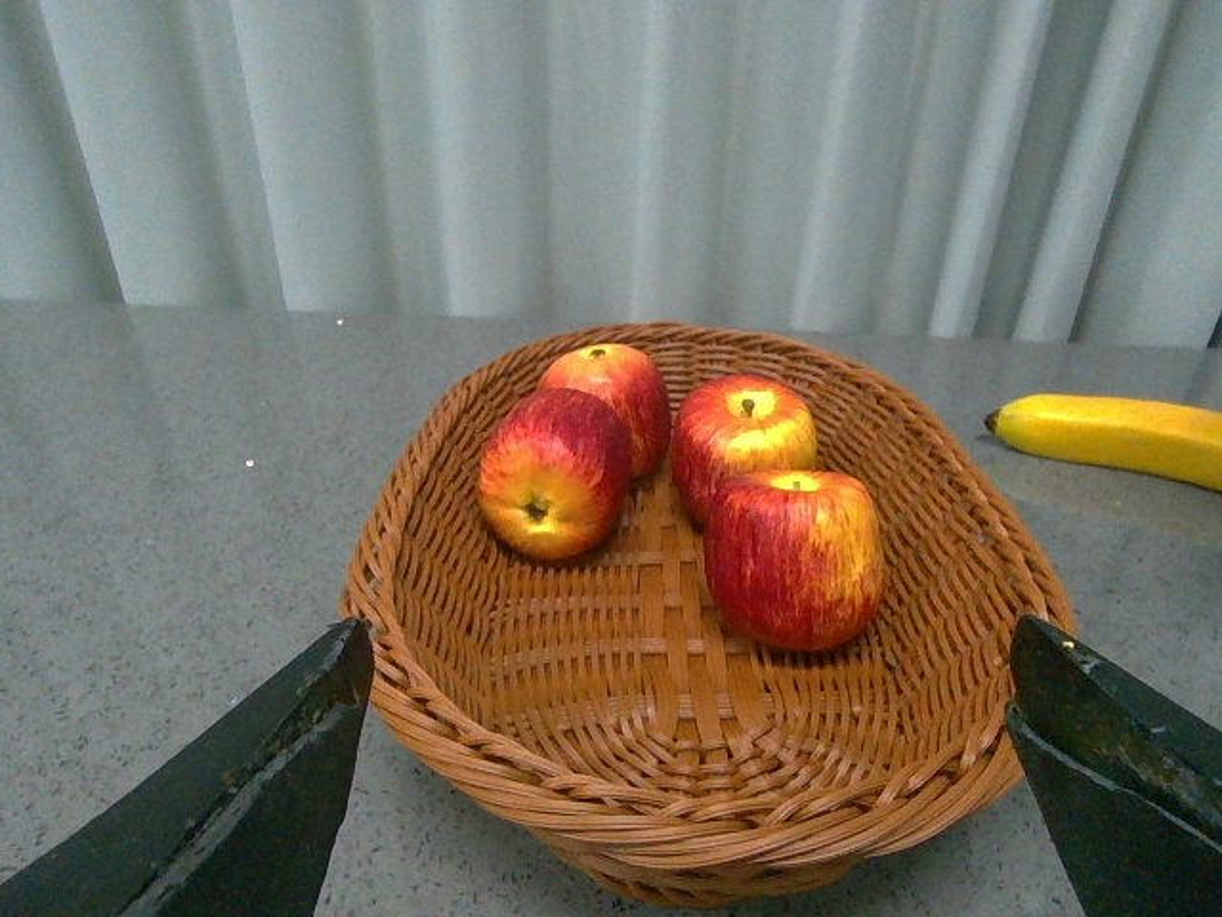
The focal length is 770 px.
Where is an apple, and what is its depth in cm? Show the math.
Location: (795, 572)
Edges: (705, 559), (883, 559)
Size in pixels = 883 - 705 = 178 px
Actual size ≈ 6.3 cm
Depth = focal length × actual size / size in pixels = 770 × 6.3 / 178 = 27.3 cm
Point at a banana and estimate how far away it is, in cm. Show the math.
Location: (1156, 438)
Edges: (1100, 465), (1113, 398)
Size in pixels = √((1113 - 1100)² + (465 - 398)²) = 68 px
Actual size ≈ 4.1 cm
Depth = focal length × actual size / size in pixels = 770 × 4.1 / 68 = 46.4 cm
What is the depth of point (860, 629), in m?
0.275
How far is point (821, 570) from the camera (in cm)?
26.0
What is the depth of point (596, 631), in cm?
30.5
